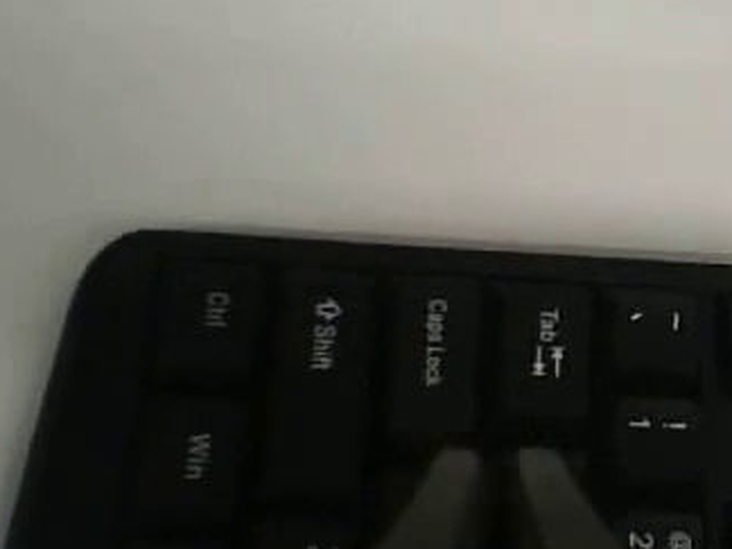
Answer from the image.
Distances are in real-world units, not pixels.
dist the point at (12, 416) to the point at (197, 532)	4 centimetres.
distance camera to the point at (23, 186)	22 centimetres.
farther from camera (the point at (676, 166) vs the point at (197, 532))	The point at (676, 166).
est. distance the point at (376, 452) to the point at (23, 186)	9 centimetres.
